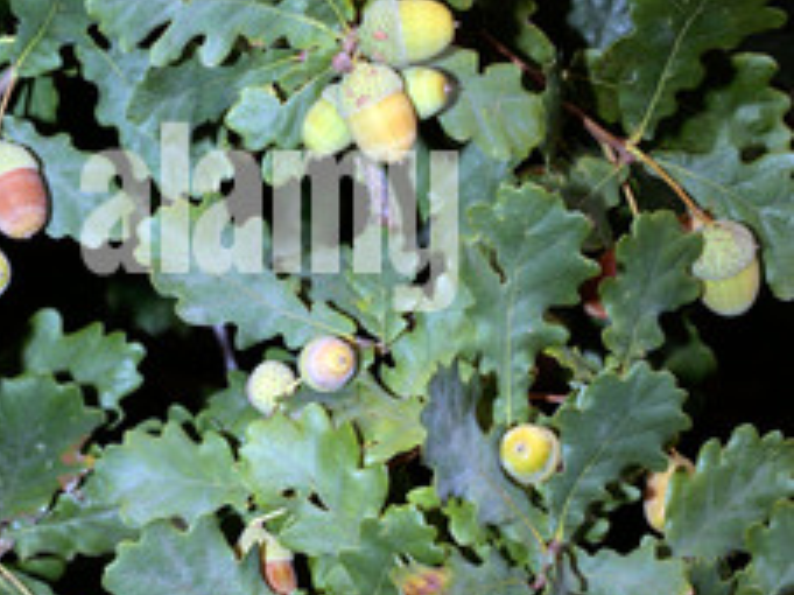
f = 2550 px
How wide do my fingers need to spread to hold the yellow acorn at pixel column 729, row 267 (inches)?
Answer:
About 0.6 inches, judging by the image.
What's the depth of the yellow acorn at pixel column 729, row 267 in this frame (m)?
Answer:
0.613 metres or so.
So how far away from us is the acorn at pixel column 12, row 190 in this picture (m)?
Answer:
It's about 0.612 metres away.
